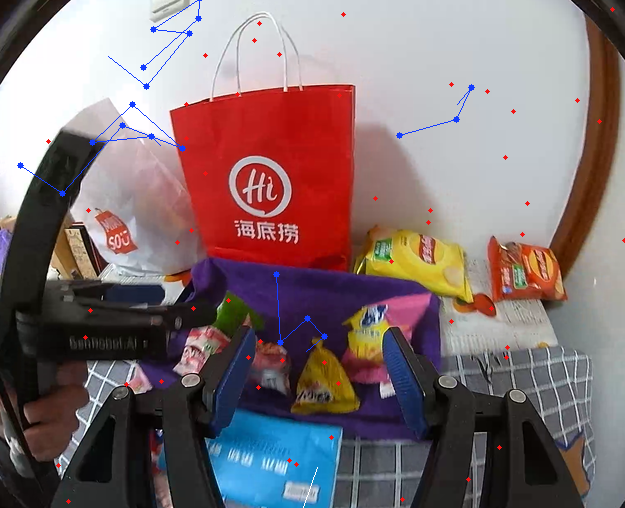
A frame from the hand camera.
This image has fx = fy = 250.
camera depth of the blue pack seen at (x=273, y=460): 14.6 centimeters
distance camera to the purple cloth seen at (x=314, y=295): 35.2 centimeters
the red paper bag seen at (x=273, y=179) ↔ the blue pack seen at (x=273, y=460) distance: 28.3 centimeters
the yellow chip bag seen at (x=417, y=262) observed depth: 35.0 centimeters
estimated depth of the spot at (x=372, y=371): 23.4 centimeters
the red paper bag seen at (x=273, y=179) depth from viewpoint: 28.9 centimeters
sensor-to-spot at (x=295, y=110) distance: 22.9 centimeters
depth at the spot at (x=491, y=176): 33.9 centimeters
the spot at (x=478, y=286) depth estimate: 36.4 centimeters
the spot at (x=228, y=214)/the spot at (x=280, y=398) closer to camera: The spot at (x=280, y=398)
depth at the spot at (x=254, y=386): 24.5 centimeters
